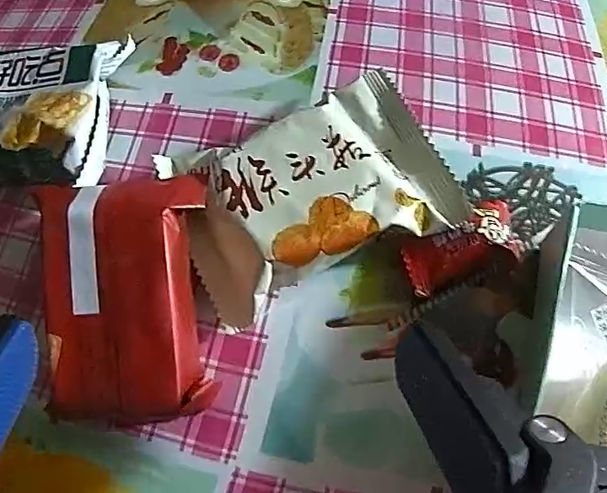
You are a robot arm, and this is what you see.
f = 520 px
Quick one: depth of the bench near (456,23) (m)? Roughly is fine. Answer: roughly 0.21 metres
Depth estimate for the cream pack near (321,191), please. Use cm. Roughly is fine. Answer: roughly 16 centimetres
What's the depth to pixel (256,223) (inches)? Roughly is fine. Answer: roughly 6 inches
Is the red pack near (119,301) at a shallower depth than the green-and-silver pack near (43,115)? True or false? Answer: true
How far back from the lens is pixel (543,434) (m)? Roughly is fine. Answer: roughly 0.08 metres
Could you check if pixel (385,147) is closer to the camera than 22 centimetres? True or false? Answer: true
